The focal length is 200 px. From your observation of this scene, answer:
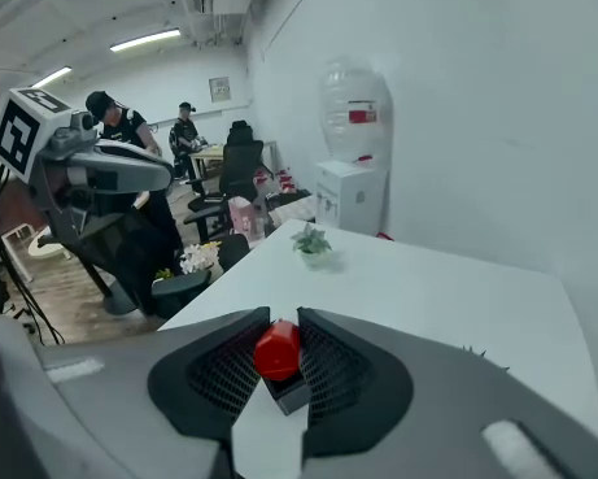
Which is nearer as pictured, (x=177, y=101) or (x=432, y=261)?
(x=432, y=261)

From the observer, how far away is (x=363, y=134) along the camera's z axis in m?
0.788

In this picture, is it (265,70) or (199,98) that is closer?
(265,70)

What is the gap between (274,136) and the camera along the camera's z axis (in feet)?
9.077

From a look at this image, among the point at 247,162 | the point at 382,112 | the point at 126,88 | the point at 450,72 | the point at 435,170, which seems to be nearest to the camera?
the point at 450,72

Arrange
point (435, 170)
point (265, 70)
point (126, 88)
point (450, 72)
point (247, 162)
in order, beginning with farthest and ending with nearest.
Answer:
point (126, 88) → point (265, 70) → point (247, 162) → point (435, 170) → point (450, 72)

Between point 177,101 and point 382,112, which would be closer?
point 382,112

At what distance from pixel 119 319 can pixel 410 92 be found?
227.4 cm

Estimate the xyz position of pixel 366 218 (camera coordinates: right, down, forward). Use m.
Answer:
(0.357, -0.105, 1.006)

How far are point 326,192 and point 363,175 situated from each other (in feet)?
0.717

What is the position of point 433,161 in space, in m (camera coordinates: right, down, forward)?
(0.528, -0.289, 0.642)

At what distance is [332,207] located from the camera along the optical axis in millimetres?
981

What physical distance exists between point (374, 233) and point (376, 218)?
9.1 cm

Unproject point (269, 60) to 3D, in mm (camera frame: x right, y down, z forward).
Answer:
(-389, -2405, 2001)

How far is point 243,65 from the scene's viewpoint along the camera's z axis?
336.2 cm

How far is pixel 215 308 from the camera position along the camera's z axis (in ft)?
1.319

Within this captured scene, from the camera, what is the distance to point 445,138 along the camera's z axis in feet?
1.835

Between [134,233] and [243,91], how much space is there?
4.463 meters

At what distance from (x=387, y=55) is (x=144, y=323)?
213.7 centimetres

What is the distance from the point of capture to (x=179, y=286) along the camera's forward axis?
1.915 ft

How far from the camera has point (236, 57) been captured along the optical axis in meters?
3.201

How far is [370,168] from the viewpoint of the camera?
88.0 centimetres

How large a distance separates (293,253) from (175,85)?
490.3 cm
